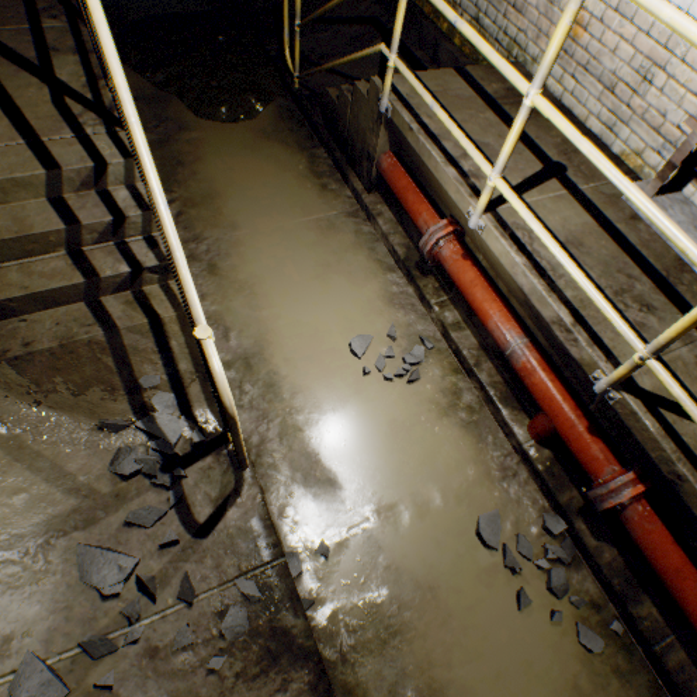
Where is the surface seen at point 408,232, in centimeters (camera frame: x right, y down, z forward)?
(51, -98, 384)

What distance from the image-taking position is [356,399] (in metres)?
3.10

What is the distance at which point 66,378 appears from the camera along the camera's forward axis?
100 inches

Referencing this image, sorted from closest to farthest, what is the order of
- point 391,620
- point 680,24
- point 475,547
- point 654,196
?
point 680,24 < point 391,620 < point 475,547 < point 654,196

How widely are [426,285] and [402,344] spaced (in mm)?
542

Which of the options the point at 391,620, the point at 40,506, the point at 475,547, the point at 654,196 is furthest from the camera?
the point at 654,196

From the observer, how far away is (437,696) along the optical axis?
7.36ft

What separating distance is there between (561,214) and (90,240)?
287 centimetres

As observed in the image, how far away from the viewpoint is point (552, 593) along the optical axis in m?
2.55

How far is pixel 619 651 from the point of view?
8.01 ft

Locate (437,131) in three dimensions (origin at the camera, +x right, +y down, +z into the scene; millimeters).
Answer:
(629, -1515, 3178)

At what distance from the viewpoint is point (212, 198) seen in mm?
3967

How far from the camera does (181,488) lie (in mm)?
2448

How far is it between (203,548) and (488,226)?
2445 mm

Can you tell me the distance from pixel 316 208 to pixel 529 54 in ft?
7.07

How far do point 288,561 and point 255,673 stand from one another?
53 centimetres

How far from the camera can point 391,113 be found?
3354 millimetres

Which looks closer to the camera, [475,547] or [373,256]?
[475,547]

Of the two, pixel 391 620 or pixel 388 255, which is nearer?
pixel 391 620

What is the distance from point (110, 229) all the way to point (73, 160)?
0.39 metres

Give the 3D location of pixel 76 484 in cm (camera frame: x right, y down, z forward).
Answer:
(-141, 71, 236)

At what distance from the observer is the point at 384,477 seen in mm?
2827

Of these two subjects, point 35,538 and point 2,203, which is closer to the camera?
point 35,538
